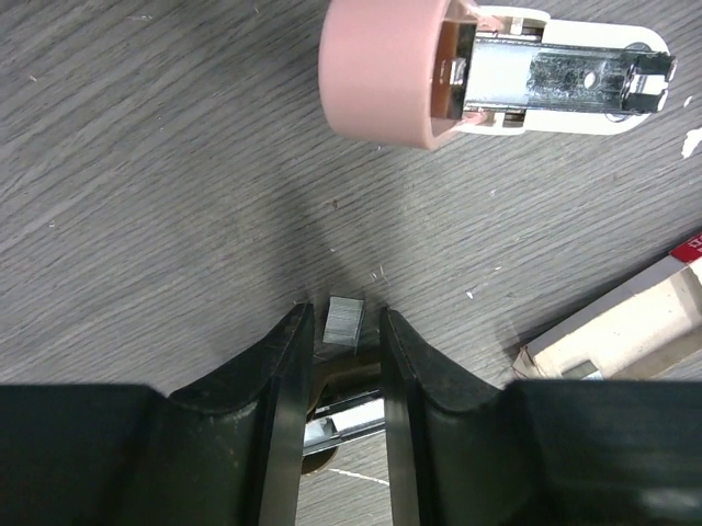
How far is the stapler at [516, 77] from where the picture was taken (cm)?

Around 10cm

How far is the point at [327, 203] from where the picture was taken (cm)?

Around 13cm

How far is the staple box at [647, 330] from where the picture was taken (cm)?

Around 16cm

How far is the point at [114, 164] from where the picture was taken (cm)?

Around 13cm

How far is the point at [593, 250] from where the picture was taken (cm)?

Around 14cm

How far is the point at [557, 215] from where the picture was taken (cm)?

Around 14cm

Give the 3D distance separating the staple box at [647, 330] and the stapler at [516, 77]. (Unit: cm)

Around 11cm

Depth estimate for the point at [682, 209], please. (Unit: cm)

Around 14cm

